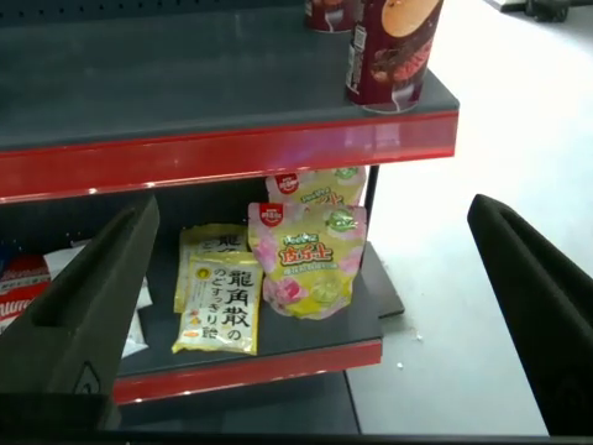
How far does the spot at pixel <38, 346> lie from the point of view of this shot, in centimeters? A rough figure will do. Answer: roughly 7 cm
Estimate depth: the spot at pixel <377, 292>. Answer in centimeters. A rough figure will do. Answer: roughly 133 cm
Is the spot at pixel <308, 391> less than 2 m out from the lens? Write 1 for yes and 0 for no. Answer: 1
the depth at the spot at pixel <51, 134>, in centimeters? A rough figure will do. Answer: roughly 31 cm
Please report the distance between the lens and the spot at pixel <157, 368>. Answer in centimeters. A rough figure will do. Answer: roughly 61 cm
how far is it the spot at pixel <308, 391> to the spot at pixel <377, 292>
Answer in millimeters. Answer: roughly 430 mm
